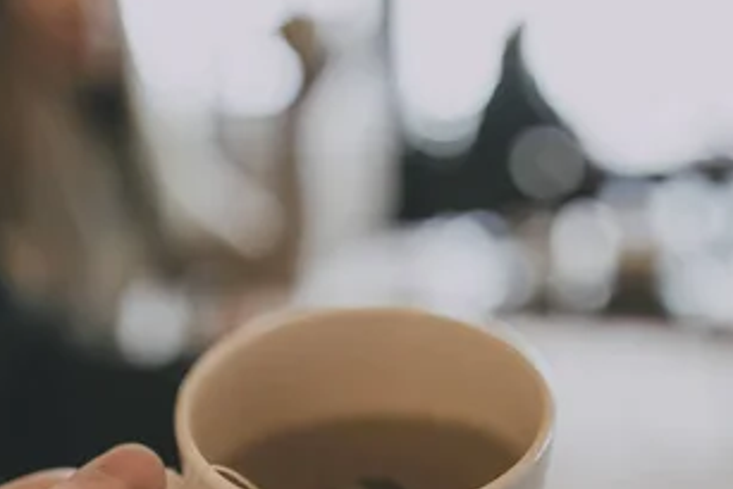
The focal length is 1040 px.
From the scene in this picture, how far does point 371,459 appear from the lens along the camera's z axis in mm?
346

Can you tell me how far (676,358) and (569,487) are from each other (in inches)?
10.0

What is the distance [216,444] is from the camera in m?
0.31

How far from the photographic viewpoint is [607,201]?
1767mm

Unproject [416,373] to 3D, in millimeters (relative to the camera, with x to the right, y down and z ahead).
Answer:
(17, 43, 345)

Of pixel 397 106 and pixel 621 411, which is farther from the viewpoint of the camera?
pixel 397 106

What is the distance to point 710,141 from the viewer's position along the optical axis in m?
1.71

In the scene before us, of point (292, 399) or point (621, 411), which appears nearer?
point (292, 399)

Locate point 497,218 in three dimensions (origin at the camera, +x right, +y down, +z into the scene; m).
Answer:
(0.24, -0.05, 1.87)

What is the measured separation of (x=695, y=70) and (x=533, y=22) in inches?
11.2

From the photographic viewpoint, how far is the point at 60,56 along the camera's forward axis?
1398 millimetres

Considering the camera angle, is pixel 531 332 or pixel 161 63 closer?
pixel 531 332

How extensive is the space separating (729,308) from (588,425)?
396mm

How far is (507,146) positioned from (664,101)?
315 millimetres

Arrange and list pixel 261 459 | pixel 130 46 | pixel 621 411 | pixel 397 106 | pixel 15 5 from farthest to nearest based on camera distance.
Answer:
pixel 397 106 → pixel 130 46 → pixel 15 5 → pixel 621 411 → pixel 261 459

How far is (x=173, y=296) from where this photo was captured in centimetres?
154

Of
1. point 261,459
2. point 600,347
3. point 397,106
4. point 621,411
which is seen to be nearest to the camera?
point 261,459

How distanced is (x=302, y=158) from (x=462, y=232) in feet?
1.76

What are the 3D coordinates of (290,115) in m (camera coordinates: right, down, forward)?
(-0.15, -0.25, 1.98)

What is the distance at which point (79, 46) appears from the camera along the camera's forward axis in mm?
1397

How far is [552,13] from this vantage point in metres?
1.76

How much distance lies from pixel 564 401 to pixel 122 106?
1065 millimetres

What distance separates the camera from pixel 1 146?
55.1 inches
